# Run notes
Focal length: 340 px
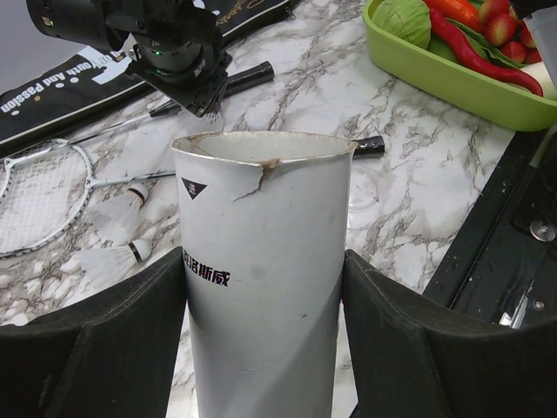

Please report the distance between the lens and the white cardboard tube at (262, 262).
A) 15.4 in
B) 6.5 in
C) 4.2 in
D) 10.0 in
C

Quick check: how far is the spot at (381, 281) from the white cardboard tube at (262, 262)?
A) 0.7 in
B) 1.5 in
B

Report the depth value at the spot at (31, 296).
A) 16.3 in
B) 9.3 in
A

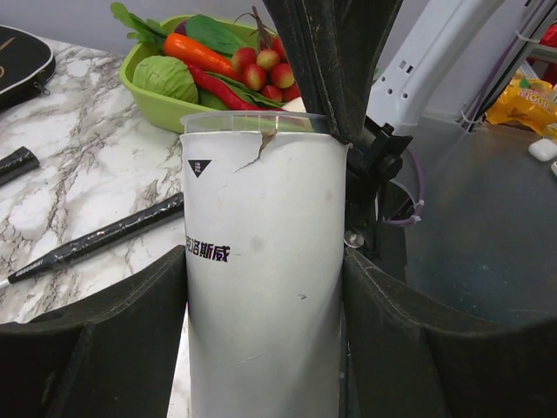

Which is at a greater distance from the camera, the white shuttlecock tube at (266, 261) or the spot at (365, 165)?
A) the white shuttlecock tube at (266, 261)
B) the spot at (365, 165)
B

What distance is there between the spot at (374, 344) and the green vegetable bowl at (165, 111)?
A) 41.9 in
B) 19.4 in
B

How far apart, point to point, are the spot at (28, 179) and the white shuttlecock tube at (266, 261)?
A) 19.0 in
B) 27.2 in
A

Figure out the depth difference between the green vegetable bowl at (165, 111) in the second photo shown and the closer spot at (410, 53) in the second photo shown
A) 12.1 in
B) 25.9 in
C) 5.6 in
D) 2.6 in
C

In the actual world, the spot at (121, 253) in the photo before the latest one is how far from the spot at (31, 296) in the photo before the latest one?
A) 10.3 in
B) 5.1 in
B

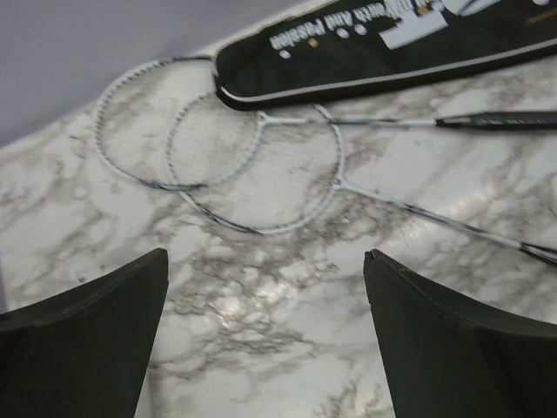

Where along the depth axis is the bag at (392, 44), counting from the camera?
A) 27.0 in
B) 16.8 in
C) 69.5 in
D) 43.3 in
B

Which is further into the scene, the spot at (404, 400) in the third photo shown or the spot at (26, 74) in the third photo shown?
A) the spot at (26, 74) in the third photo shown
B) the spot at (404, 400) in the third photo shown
A

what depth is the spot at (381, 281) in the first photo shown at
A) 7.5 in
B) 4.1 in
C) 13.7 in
B

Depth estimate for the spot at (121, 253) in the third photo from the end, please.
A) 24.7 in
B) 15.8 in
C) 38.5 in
B

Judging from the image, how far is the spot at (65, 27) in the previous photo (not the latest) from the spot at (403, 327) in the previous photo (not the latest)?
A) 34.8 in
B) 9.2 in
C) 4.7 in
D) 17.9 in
A

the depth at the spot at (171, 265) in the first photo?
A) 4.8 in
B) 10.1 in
A

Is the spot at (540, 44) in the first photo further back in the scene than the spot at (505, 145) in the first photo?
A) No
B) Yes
A

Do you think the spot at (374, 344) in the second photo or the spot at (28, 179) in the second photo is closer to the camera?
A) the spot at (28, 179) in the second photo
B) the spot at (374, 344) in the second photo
B

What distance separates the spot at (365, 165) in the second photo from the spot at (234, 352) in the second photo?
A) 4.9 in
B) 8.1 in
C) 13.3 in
C

